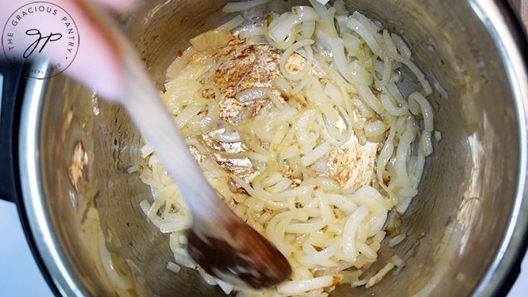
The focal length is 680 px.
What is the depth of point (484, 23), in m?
0.377
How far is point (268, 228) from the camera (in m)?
0.466
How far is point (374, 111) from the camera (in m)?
0.488
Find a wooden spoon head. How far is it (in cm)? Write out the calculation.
Pixel: (238, 254)
Opposite edges: (187, 234), (289, 275)
Size in pixels = √((289 − 187)² + (275 − 234)²) = 110 px
Physical size ≈ 6.8 cm
Depth = focal length × physical size ÷ size in pixels = 680 × 6.8 ÷ 110 = 42.0 cm
